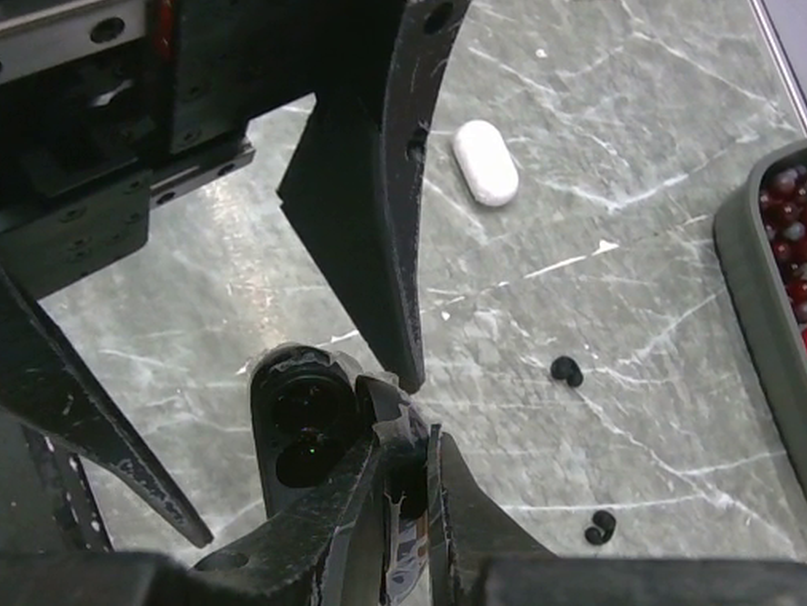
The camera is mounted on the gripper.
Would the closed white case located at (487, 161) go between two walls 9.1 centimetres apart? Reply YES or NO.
YES
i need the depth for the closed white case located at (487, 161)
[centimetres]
47.3 centimetres from the camera.
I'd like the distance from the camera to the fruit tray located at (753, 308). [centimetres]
The camera is 53.5 centimetres from the fruit tray located at (753, 308).
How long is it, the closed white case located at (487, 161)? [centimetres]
around 6.7 centimetres
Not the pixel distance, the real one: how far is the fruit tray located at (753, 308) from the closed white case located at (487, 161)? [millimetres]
Roughly 264 millimetres in a straight line.
